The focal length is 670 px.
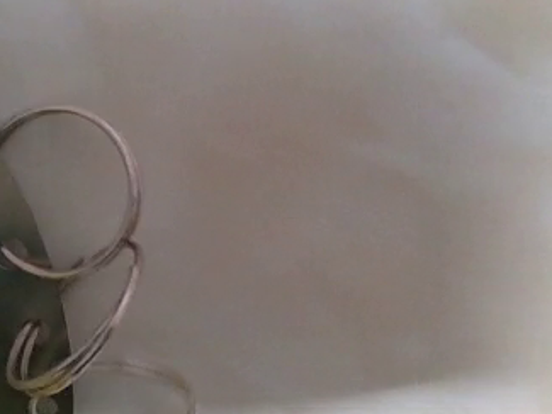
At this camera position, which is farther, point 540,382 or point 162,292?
point 540,382

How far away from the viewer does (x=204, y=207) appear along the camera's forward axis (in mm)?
96

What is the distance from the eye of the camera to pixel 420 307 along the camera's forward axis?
0.11m

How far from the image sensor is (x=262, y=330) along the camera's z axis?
10.2 cm

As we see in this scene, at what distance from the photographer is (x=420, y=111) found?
0.10m

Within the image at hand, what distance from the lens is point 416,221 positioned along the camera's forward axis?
0.345 feet

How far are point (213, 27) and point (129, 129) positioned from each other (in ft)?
0.06

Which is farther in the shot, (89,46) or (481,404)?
(481,404)

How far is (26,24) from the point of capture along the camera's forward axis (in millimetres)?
85

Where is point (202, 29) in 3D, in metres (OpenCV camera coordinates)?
(-0.010, -0.024, 0.091)

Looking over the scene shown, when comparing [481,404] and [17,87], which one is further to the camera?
[481,404]

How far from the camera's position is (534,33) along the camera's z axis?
0.344ft

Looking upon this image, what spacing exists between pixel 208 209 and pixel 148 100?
0.02 m

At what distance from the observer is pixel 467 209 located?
0.352ft

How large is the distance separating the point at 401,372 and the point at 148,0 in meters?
0.07

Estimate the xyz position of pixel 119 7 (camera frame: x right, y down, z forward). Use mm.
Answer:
(-21, -27, 88)

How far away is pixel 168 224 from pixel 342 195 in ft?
0.09

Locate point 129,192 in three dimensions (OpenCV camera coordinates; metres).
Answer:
(-0.021, -0.002, 0.092)

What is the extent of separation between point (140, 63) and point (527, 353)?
0.255 ft

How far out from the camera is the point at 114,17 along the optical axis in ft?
0.29

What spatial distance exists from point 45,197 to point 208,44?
0.101 feet
